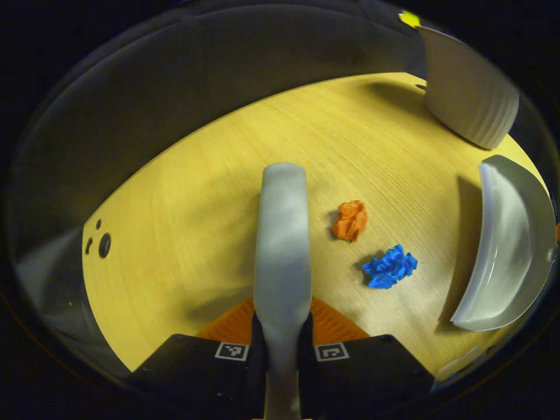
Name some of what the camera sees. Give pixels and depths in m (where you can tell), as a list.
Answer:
- crumpled orange scrap [350,220]: 0.160 m
- wooden desktop [186,222]

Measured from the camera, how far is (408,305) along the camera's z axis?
0.390 ft

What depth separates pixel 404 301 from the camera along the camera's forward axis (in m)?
0.12

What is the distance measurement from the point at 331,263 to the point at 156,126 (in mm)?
338

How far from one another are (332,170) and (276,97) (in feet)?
0.75

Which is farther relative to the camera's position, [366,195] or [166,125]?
[166,125]

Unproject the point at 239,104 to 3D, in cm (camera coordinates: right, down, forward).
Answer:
(-7.6, -22.5, 29.2)

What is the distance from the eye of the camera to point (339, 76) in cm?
31.6

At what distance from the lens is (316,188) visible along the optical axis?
0.19 meters

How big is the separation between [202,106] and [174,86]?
7.3cm

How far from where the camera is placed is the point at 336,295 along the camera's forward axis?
5.53 inches

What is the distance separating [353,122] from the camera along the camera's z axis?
23.4 cm

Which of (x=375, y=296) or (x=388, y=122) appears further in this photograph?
(x=388, y=122)

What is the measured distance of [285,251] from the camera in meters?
0.11

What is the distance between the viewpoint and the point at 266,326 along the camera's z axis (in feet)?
0.29

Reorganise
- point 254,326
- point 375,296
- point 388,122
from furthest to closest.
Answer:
1. point 388,122
2. point 375,296
3. point 254,326

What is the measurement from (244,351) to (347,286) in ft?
0.37

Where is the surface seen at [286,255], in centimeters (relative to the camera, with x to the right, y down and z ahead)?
(0.4, 3.2, 11.2)
